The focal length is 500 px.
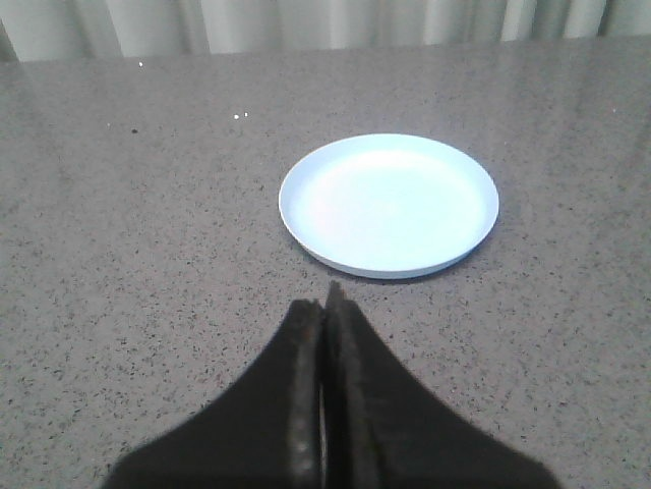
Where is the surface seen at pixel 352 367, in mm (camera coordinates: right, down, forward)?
(5, 25, 87)

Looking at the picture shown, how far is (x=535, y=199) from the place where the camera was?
1.432ft

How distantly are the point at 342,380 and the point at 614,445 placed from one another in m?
0.263

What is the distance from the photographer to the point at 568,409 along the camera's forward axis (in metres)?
0.295

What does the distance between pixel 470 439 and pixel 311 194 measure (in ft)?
1.304

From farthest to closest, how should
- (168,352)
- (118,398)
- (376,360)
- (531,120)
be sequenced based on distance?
(531,120)
(168,352)
(118,398)
(376,360)

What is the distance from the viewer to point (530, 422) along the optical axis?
29.1 centimetres

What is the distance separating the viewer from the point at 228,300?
373mm

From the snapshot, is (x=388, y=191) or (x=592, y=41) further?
(x=592, y=41)

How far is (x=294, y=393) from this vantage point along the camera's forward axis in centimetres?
7.7

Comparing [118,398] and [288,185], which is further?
[288,185]

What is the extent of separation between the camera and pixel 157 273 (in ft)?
1.304

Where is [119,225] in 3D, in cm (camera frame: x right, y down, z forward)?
(-18.3, 0.3, 44.4)

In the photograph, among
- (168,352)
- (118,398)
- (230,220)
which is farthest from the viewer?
(230,220)

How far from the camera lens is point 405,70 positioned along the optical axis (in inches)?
25.19

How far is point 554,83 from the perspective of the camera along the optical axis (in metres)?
0.589

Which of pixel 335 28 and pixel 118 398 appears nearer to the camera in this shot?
pixel 118 398

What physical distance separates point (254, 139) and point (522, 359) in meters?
0.346

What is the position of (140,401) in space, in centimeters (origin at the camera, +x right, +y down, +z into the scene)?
(-11.7, 11.3, 31.6)

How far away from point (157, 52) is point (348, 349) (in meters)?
0.734

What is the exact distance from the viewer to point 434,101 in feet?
1.888

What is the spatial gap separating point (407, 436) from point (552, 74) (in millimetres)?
632

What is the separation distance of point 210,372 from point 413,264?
6.60 inches
